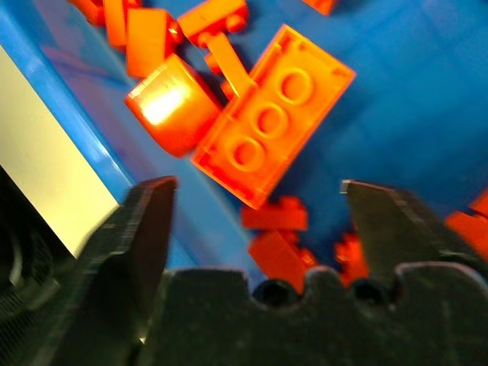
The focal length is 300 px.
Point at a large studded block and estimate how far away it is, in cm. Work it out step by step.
Position in the image: (275, 114)
Opposite edges: (222, 185), (320, 49)
Size in pixels = sqrt((320 - 222)^2 + (185 - 49)^2) = 168 px
Real size: about 5.9 cm
Depth = focal length * real size / size in pixels = 300 * 5.9 / 168 = 10.5 cm
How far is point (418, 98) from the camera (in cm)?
13.7
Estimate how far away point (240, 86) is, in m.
0.13
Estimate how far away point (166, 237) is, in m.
0.09
